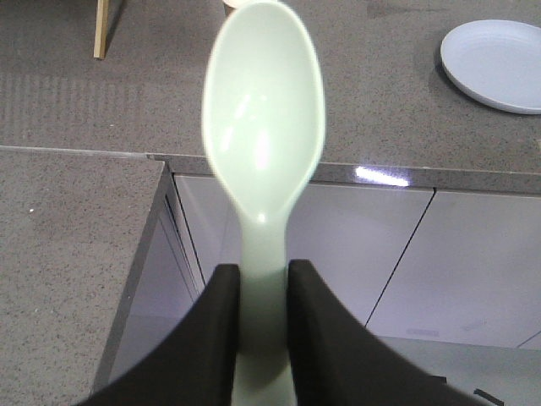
farther item, the surface at (x=196, y=285) vs the surface at (x=55, y=50): The surface at (x=196, y=285).
straight-line distance the surface at (x=196, y=285) to the surface at (x=55, y=50): 0.53 m.
the surface at (x=474, y=297) distance to camera: 0.91 m.
